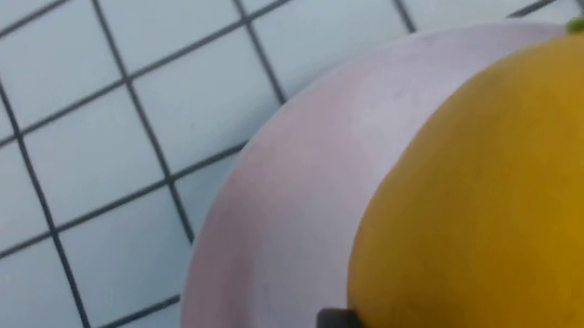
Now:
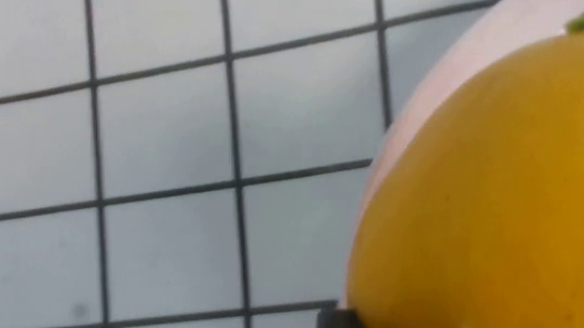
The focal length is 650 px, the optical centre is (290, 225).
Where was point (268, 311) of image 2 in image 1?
out of view
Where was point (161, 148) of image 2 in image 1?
[31, 315]
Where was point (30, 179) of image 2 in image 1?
out of view
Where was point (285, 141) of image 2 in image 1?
[130, 285]
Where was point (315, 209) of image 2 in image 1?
out of view
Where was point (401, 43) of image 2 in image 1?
[200, 182]
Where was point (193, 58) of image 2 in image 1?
[40, 233]
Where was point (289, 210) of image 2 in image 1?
out of view
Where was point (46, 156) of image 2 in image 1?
out of view
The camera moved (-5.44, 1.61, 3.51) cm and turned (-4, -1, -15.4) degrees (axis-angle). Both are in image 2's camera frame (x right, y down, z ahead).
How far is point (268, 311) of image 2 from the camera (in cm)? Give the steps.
Match in image 1: out of view, so can't triangulate
Estimated depth ≈ 20.4 cm
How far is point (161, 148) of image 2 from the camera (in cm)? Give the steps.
Match in image 1: (31, 315)
Lens distortion: small
With the camera's turn undone = (31, 315) rotated by (4, 1, 15.4) degrees = (36, 200)
Disparity in x = 36 − 161 = -125 px
Pixels from centre = 36 − 290 = -254 px
Depth = (focal length × move right − pixels from centre × move ahead) / disparity = (650 × (-5.44) − (-254) × 3.51) / (-125) = (-3536 − (-891.54)) / (-125) = -2644.46 / (-125) = 21.2 cm
